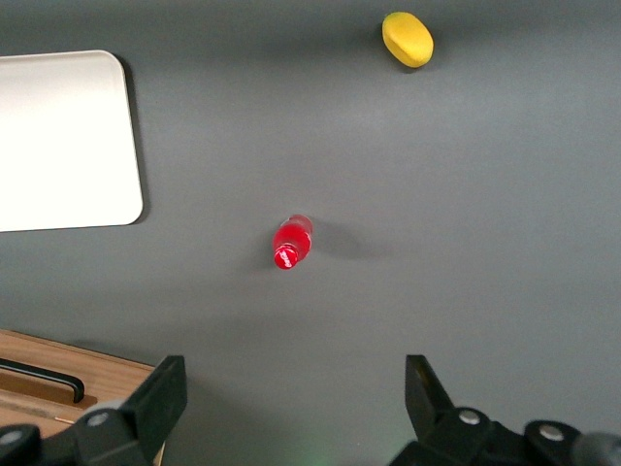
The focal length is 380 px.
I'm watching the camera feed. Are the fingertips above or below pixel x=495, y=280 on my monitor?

The fingertips appear below pixel x=495, y=280 in the 2D image.

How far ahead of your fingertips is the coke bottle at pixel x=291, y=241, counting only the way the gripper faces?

Roughly 32.7 cm ahead of the tips.

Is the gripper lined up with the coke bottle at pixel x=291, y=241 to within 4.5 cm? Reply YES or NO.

YES.

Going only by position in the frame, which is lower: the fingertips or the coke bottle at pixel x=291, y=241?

In the frame, the fingertips appear lower than the coke bottle at pixel x=291, y=241.

